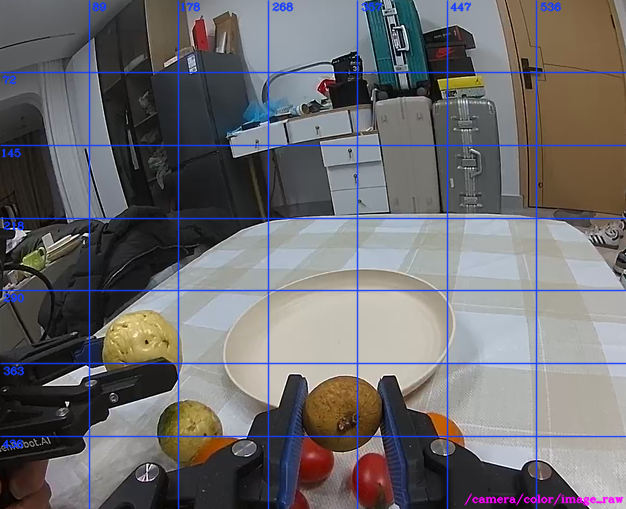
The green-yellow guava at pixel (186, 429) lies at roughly 0.17 metres from the camera.
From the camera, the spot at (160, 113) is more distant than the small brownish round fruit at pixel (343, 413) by 2.61 metres.
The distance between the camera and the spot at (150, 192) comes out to 3.23 metres.
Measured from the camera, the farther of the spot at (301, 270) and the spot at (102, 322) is the spot at (102, 322).
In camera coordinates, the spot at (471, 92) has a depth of 1.71 metres.
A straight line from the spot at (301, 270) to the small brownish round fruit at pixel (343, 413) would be 0.36 metres long.
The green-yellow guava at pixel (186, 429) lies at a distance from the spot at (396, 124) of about 2.01 metres.
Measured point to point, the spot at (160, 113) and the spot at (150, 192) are 0.91 metres apart.
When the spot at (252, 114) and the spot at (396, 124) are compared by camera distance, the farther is the spot at (252, 114).
